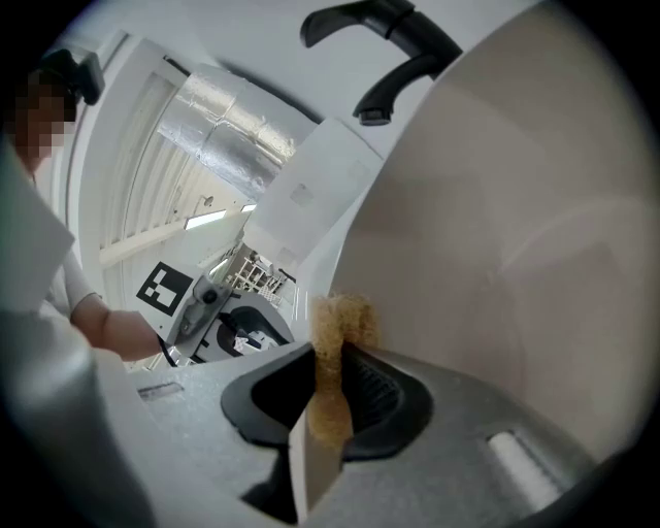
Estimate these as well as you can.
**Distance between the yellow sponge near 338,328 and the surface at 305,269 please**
13.5in

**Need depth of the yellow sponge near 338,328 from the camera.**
4.0in

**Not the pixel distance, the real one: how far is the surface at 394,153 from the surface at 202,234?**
171.1in

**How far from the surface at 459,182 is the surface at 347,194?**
16.6in

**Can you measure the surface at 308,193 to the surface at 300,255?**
8.2in

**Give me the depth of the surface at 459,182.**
3.0in

